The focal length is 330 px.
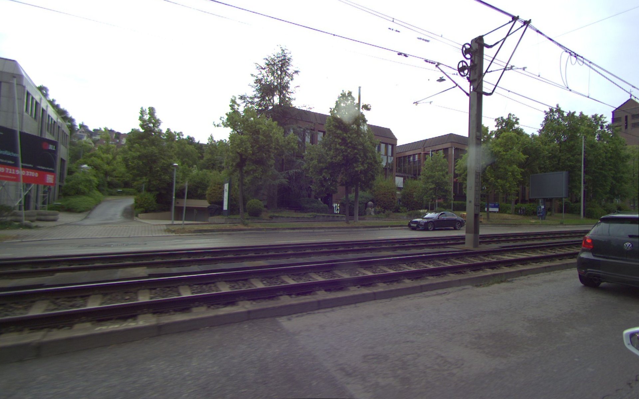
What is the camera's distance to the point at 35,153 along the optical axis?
21.6 metres

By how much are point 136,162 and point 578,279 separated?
33.3 metres

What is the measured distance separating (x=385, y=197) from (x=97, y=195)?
3193 centimetres

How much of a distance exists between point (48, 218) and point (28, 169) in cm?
338

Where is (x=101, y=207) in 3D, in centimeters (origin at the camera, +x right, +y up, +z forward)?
(-2128, -53, 3160)

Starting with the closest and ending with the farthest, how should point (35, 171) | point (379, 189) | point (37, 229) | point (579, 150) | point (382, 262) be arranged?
point (382, 262) → point (37, 229) → point (35, 171) → point (379, 189) → point (579, 150)

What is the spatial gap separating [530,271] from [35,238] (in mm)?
19620

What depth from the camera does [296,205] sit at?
3636 cm

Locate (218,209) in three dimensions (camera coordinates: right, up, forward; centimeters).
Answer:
(-859, -58, 2726)

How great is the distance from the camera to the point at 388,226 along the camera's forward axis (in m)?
26.6

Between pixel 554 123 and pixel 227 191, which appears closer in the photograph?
pixel 227 191

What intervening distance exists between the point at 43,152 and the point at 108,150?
31.6 m

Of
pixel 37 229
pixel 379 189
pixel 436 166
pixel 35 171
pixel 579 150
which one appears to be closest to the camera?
pixel 37 229

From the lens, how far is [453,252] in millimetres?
9770

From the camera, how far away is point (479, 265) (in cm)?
780

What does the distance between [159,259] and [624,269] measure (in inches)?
342

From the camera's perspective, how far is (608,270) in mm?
5041

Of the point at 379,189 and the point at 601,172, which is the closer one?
the point at 379,189

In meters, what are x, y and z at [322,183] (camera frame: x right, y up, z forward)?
(0.06, 1.35, 25.02)

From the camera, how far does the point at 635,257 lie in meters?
4.83

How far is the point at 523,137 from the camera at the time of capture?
3842 centimetres

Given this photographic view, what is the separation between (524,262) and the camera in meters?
7.61
